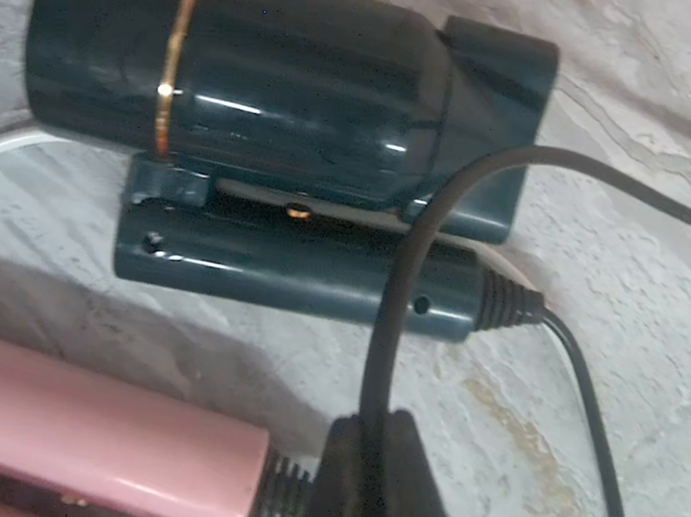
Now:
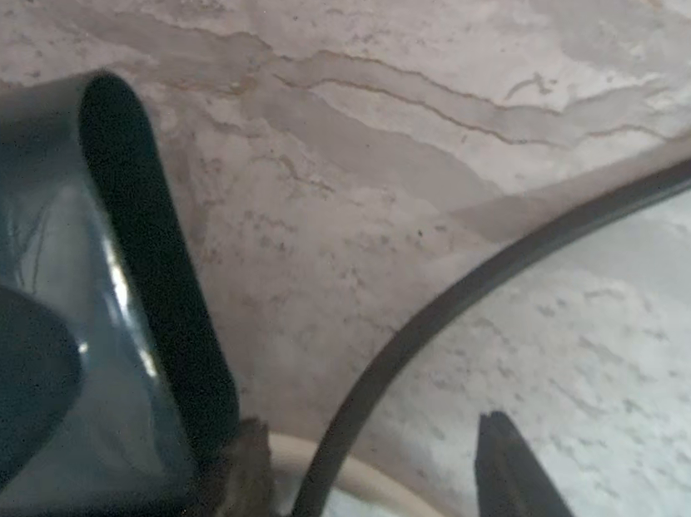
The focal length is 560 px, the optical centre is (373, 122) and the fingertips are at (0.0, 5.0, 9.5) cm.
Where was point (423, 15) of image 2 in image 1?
[612, 83]
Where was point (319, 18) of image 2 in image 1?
[566, 59]
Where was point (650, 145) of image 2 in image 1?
[685, 185]
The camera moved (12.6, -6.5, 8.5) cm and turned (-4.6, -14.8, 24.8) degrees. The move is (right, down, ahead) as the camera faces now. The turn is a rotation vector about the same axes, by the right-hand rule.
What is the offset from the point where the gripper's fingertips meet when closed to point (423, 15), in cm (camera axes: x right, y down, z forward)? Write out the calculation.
Match in image 1: (612, 83)
Lens distortion: small
With the camera's turn undone = (612, 83) rotated by (4.6, 14.8, -24.8) degrees = (751, -120)
Disparity in x = 751 - 423 = 328 px
Pixels from centre = 751 - 373 = 378 px
Depth = (focal length * move right - pixels from centre * move ahead) / disparity = (560 * 12.6 - 378 * 8.5) / 328 = (7056 - 3213) / 328 = 3843 / 328 = 11.7 cm
Right of the camera = (x - centre x) * depth / focal length = (423 - 373) * 11.7 / 560 = 1.0 cm
Down from the camera = (y - centre y) * depth / focal length = (15 - 122) * 11.7 / 560 = -2.2 cm
From the fingertips = (right, down, depth) - fingertips = (1.0, -2.2, 11.7) - (0.0, 5.0, 9.5) = (1.0, -7.2, 2.2) cm
Between the fingers? no
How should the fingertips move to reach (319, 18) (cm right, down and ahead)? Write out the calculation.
Match in image 1: (566, 59)
Lens distortion: small
With the camera's turn undone = (566, 59) rotated by (4.6, 14.8, -24.8) degrees = (684, -118)
Disparity in x = 684 - 319 = 365 px
Pixels from centre = 684 - 373 = 311 px
Depth = (focal length * move right - pixels from centre * move ahead) / disparity = (560 * 12.6 - 311 * 8.5) / 365 = (7056 - 2643.5) / 365 = 4412.5 / 365 = 12.1 cm
Right of the camera: about -1.2 cm
Down from the camera: about -2.1 cm
From the fingertips = (right, down, depth) - fingertips = (-1.2, -2.1, 12.1) - (0.0, 5.0, 9.5) = (-1.2, -7.1, 2.6) cm
Between the fingers? no
